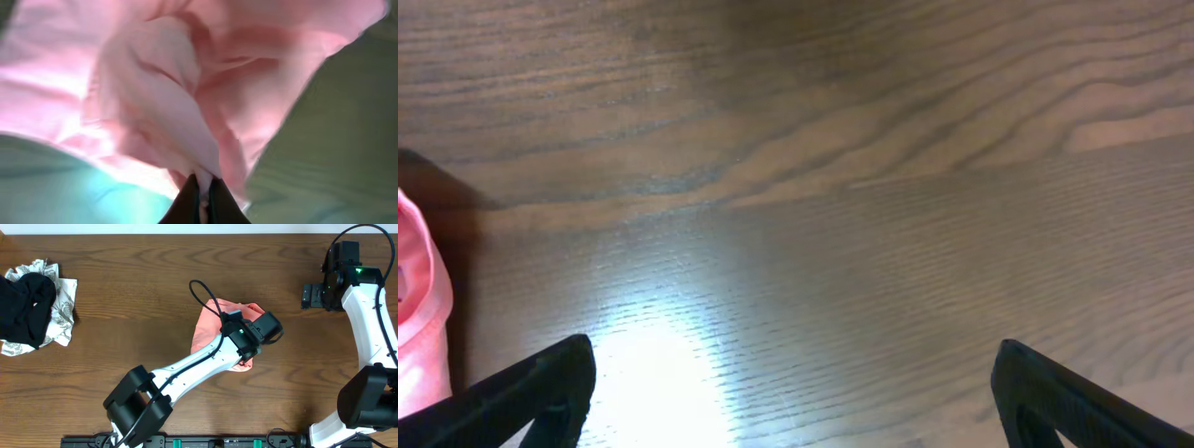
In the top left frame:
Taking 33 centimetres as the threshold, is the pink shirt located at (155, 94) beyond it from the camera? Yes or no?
no
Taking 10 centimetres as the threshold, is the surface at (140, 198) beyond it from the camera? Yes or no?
yes
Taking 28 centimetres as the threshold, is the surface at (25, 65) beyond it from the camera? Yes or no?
no
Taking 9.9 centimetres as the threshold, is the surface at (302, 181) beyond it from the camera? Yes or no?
yes
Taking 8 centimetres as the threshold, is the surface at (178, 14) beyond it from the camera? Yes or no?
yes
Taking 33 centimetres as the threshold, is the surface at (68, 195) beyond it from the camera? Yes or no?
no
